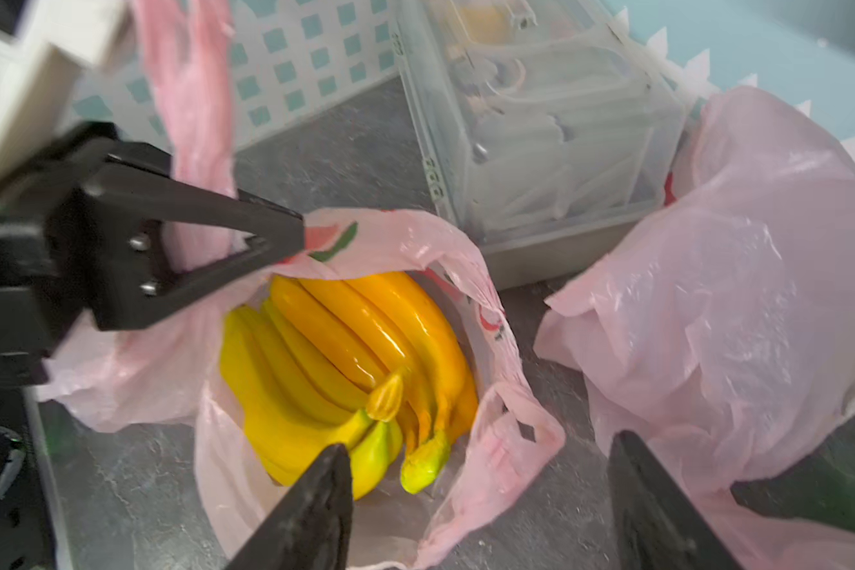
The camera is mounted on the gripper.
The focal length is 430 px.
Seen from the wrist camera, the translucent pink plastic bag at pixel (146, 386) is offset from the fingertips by 6.4 inches left.
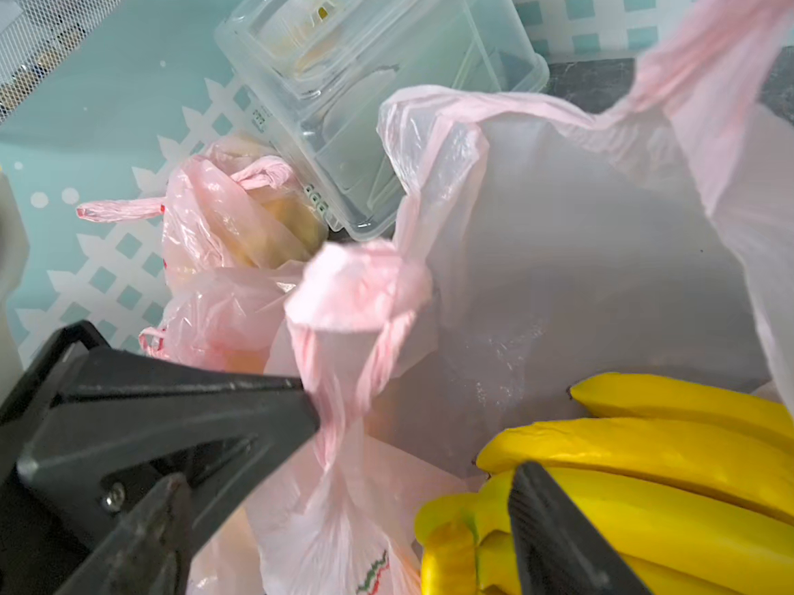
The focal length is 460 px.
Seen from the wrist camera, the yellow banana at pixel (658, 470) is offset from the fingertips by 5.4 inches right.
